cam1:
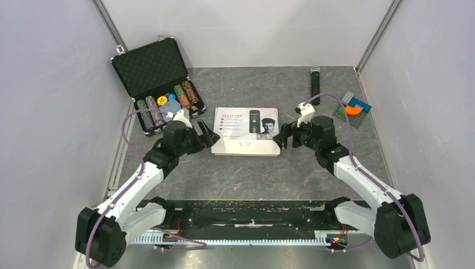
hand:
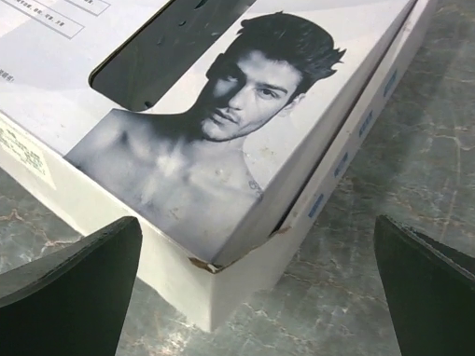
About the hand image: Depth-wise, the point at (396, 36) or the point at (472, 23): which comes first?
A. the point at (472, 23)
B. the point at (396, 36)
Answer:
B.
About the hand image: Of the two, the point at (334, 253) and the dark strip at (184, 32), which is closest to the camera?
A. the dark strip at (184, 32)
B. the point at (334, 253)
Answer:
A.
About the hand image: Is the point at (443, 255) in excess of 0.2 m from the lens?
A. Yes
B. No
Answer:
B.
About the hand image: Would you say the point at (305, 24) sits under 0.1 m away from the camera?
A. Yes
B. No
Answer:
B.
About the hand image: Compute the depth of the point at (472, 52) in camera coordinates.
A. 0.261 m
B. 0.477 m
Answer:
A.
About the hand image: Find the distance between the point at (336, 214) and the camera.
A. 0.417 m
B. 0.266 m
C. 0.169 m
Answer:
B.
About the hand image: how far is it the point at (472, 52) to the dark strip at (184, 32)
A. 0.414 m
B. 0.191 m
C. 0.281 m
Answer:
B.
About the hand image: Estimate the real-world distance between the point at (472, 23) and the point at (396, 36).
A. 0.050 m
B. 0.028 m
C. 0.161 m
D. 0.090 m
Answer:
D.
